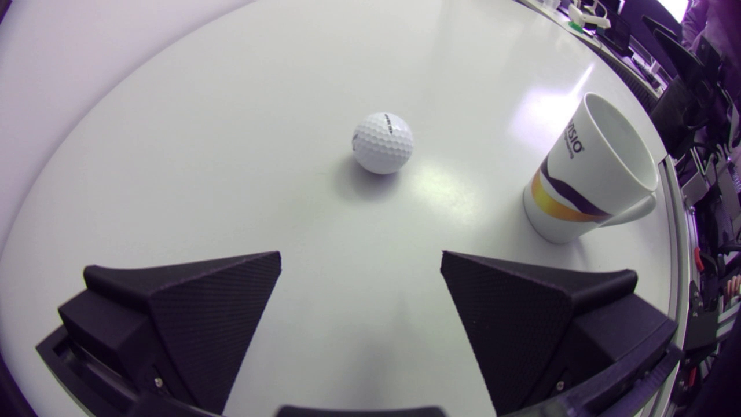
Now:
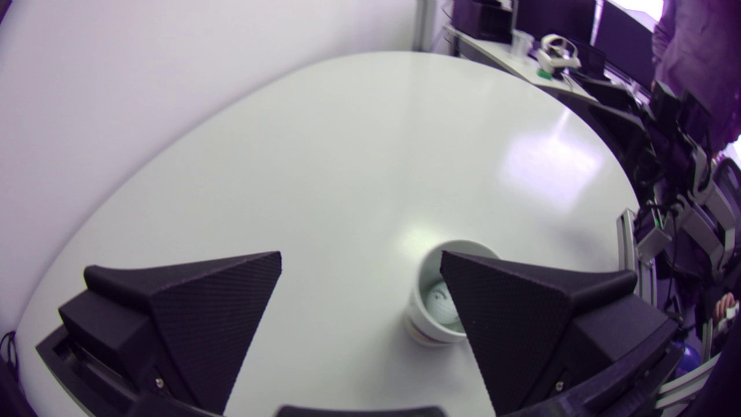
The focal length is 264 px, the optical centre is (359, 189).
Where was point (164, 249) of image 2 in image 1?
[171, 131]
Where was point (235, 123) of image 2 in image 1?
[268, 11]
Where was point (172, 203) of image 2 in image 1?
[186, 82]
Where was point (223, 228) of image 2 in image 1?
[262, 96]
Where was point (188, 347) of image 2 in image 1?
on the gripper
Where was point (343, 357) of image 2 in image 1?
hidden
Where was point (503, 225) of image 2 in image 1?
hidden
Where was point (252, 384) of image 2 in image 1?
[315, 319]
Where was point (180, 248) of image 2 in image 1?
[195, 125]
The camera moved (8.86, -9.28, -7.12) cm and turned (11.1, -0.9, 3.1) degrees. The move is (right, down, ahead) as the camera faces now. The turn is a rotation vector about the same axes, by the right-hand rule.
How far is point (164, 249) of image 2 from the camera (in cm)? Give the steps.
In image 1: (171, 131)
Lens distortion: too large to triangulate
Depth ~ 29.4 cm
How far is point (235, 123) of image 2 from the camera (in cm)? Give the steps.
In image 1: (268, 11)
Lens distortion: too large to triangulate
Depth ~ 49.9 cm
